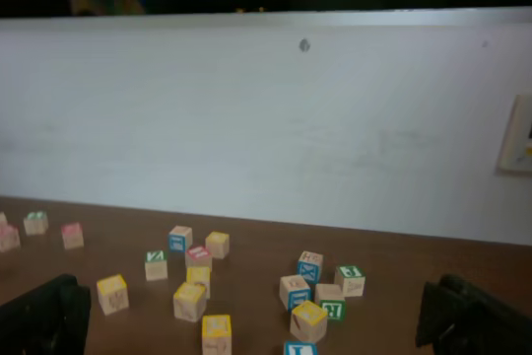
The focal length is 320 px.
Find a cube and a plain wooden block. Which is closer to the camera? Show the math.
Cube: at (217, 323), depth ≈ 34.7 cm
Plain wooden block: at (188, 299), depth ≈ 38.7 cm
Compare the depths: 34.7 < 38.7
Closer: cube
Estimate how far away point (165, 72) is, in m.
0.62
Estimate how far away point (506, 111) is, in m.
0.53
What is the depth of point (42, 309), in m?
0.08
